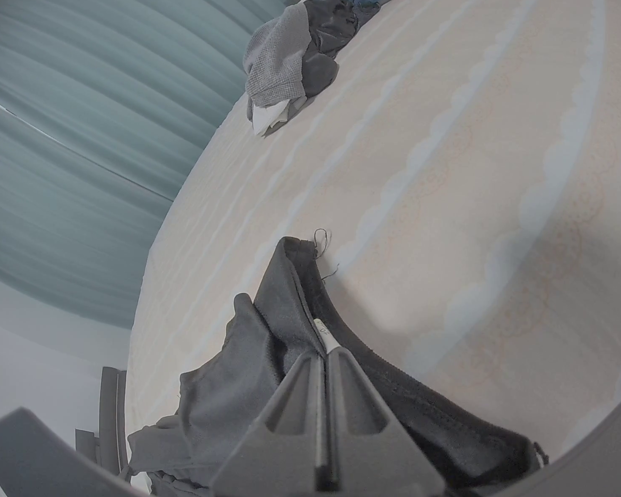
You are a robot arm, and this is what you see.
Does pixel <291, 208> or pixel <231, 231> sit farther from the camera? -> pixel <231, 231>
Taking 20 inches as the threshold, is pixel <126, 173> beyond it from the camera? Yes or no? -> yes
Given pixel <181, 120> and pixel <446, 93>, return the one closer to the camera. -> pixel <446, 93>
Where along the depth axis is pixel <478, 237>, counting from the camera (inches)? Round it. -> approx. 3 inches
